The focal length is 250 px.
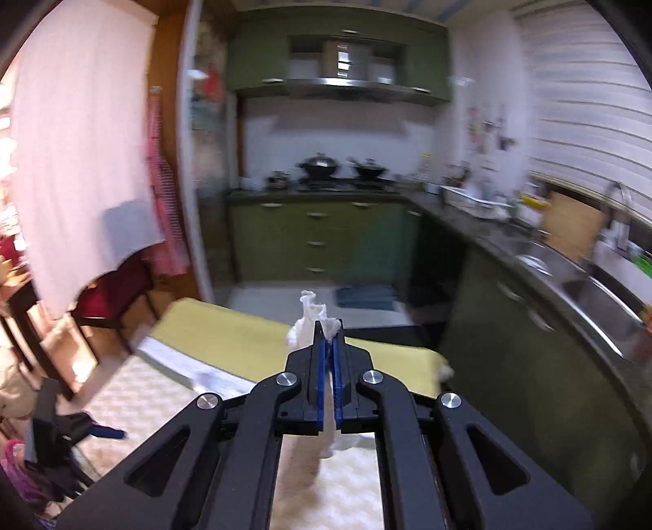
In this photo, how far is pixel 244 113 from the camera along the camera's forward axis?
6.037ft

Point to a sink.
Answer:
(587, 292)

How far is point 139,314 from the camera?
5.098 ft

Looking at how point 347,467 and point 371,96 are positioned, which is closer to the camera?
point 347,467

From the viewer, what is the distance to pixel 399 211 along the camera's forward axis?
5.810 ft

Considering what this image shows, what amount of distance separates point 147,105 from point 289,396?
4.991 ft

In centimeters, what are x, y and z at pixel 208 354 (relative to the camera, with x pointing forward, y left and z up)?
(47.5, 24.3, -18.2)

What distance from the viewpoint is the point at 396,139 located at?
201.7 centimetres

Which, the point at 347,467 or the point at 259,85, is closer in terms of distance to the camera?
the point at 347,467

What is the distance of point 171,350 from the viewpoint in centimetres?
47.7

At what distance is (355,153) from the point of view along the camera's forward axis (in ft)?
6.74

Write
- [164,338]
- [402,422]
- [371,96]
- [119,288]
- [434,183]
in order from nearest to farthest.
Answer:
1. [402,422]
2. [164,338]
3. [119,288]
4. [371,96]
5. [434,183]

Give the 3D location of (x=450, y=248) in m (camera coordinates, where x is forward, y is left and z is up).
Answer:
(1.134, -0.638, 0.106)

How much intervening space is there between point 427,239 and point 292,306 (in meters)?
1.07

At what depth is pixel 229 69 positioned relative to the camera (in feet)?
4.51

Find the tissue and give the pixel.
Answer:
[311,313]

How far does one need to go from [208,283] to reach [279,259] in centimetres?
64.6

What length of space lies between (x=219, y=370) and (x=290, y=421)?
45.6 cm

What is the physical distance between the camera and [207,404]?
6.2 cm
